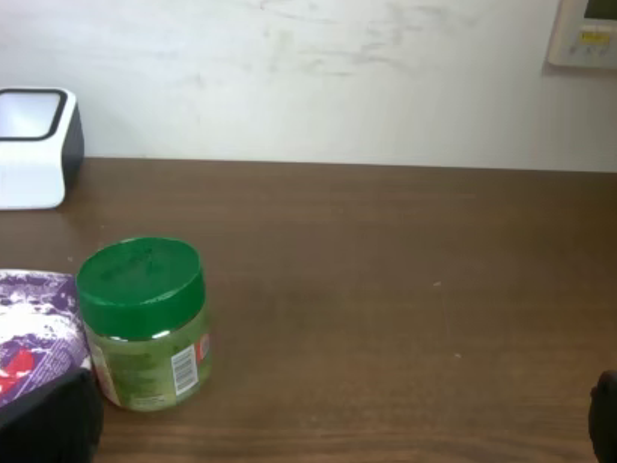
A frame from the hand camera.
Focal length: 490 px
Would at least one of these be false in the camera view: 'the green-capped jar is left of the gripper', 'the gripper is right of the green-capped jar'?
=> no
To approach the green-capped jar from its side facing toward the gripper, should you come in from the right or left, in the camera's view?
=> right
